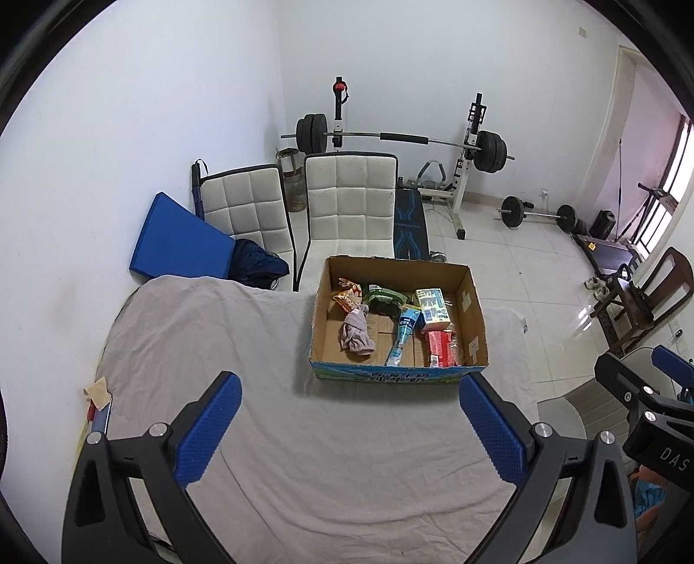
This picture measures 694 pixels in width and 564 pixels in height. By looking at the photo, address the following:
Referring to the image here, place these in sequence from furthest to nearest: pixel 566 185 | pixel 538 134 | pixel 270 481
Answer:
1. pixel 566 185
2. pixel 538 134
3. pixel 270 481

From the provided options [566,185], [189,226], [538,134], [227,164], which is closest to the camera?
[189,226]

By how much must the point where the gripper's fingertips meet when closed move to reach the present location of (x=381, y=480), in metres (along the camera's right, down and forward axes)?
(0.057, 0.309, 0.265)

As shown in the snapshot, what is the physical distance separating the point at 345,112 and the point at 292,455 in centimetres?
201.4

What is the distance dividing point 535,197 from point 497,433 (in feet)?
9.030

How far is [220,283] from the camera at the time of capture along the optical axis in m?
0.665

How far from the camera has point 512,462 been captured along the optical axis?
2.39 inches

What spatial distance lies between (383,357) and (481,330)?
0.693ft

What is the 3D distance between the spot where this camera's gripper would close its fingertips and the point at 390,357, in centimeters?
42.3

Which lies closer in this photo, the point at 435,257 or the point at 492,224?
the point at 435,257

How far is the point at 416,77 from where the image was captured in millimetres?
1403

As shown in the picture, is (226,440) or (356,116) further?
(356,116)

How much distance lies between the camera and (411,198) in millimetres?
1857

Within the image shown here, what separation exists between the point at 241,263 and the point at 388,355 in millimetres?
750

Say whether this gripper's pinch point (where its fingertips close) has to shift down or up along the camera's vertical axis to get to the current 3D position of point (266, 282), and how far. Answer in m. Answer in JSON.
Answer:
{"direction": "up", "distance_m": 0.077}

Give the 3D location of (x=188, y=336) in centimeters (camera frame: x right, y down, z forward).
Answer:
(-40.4, 11.0, 56.3)

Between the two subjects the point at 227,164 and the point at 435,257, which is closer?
the point at 227,164

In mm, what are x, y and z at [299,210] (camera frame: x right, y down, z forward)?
(-425, -674, 2079)

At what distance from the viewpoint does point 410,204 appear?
1822 millimetres

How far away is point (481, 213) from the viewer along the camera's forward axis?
2084mm

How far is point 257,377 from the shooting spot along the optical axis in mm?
518

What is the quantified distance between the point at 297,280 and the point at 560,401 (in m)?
1.159

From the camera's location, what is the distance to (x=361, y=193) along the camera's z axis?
3.509 ft

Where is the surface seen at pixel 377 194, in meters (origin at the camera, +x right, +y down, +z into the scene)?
(0.112, -0.419, 1.070)

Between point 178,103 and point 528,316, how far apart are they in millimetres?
2119

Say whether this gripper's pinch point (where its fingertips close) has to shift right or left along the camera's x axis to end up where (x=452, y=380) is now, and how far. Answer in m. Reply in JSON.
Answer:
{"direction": "right", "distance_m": 0.205}

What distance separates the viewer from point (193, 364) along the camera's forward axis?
523mm
